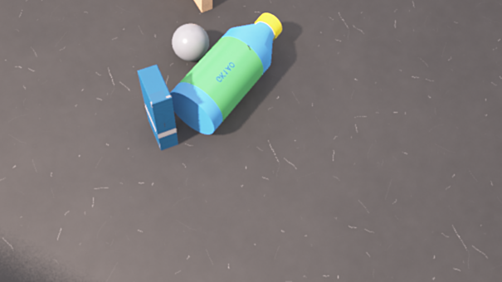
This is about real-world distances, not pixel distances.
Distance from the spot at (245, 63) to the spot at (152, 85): 11.3 centimeters
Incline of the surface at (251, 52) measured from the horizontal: 30 degrees
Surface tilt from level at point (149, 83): 0 degrees
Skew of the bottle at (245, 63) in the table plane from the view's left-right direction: 55 degrees
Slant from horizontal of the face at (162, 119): 90 degrees
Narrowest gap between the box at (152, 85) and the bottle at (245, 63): 0.6 centimeters
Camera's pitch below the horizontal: 62 degrees
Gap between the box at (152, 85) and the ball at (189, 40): 6.8 centimeters
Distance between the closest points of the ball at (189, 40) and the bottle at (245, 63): 1.1 centimeters
